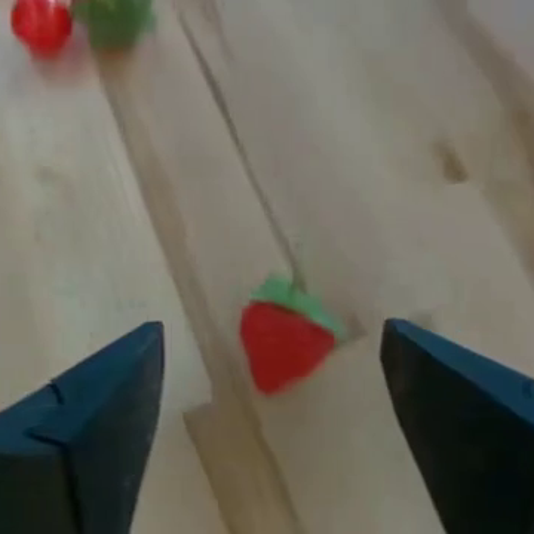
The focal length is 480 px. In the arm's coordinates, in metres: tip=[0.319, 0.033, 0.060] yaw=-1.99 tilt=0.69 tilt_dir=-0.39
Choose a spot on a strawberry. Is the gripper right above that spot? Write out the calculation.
Strawberry: pixel (284, 341)
Spot straight below the gripper: (269, 379)
Gap right in the image ~ 0.005 m
Gap up in the image ~ 0.012 m
Image right, in the arm's axes = (cos(yaw), sin(yaw)) = (cos(-1.99), sin(-1.99)) = (-0.407, -0.913)
Image up, in the arm's axes = (-sin(yaw), cos(yaw)) = (0.913, -0.407)
Move = gap right * image right + gap up * image up = 0.005 * (-0.407, -0.913) + 0.012 * (0.913, -0.407) = (0.009, -0.009) m
Goal = tip + move = (0.319, 0.033) + (0.009, -0.009) = (0.328, 0.024) m
Length of the move = sqrt(0.009**2 + (-0.009)**2) = 0.013 m
Lined up (within 0.02 m)? 0.013 < 0.02, so yes
